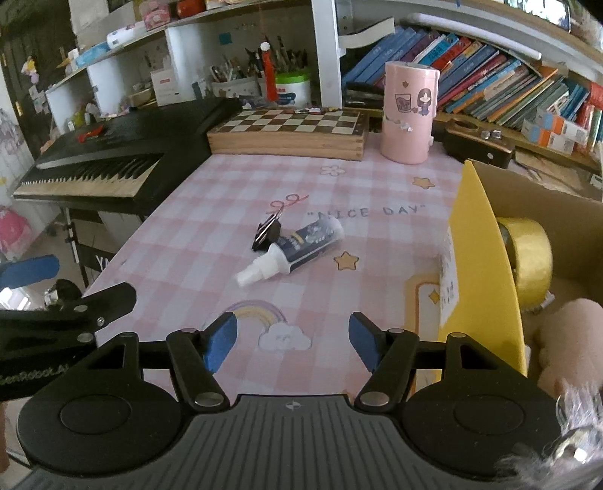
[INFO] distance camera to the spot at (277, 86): 57 centimeters
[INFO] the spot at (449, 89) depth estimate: 47 centimeters
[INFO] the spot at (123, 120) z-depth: 67 centimeters
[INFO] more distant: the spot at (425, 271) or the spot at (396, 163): the spot at (396, 163)
